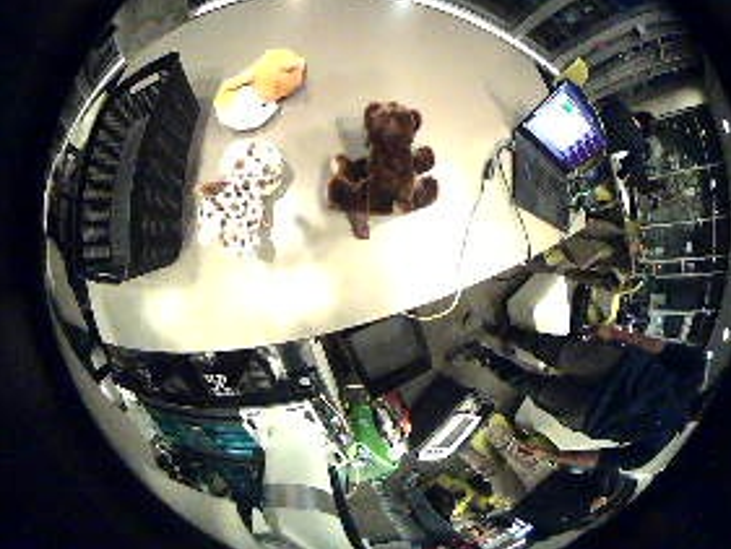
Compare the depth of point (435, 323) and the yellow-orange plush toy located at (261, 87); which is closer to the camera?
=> the yellow-orange plush toy located at (261, 87)
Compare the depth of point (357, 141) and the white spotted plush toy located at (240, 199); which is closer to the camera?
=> the white spotted plush toy located at (240, 199)
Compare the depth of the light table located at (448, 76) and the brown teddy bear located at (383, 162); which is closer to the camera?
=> the brown teddy bear
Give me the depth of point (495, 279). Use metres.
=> 1.249 metres
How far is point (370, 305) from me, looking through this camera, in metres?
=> 0.352 metres
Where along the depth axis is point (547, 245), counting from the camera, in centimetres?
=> 45.3 centimetres
